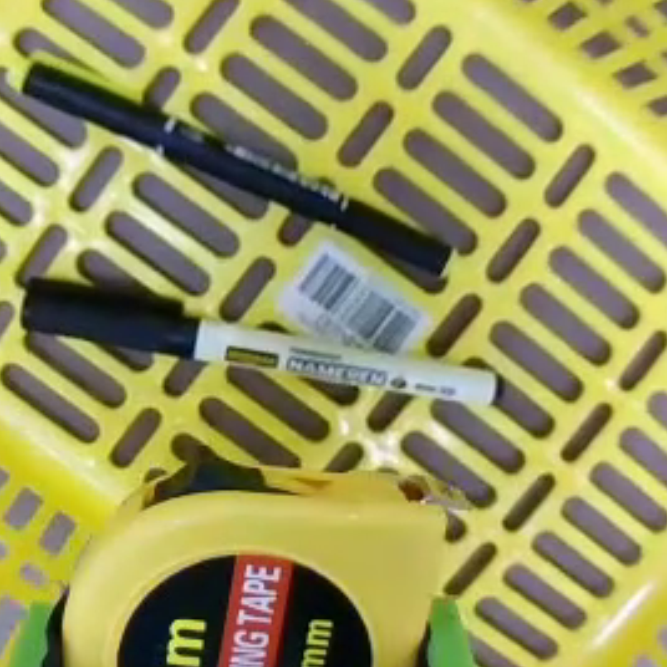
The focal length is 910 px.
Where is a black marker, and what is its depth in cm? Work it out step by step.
Position in the image: (235, 167)
Edge pixels: (29, 73), (446, 263)
Apparent span = sqrt((446 - 29)**2 + (263 - 73)**2) = 458 px
True span ~ 12.7 cm
Depth = focal length * true span / apparent span = 910 * 12.7 / 458 = 25.2 cm
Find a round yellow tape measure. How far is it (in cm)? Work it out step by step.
Position in the image: (245, 655)
Edge pixels: (63, 613), (414, 654)
Apparent span = sqrt((414 - 63)**2 + (654 - 613)**2) = 353 px
True span ~ 5.4 cm
Depth = focal length * true span / apparent span = 910 * 5.4 / 353 = 13.9 cm
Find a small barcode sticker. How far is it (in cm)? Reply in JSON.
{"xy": [342, 307], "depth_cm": 25.5}
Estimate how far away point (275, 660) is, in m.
0.130
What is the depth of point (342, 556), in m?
0.130
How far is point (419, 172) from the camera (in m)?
0.248
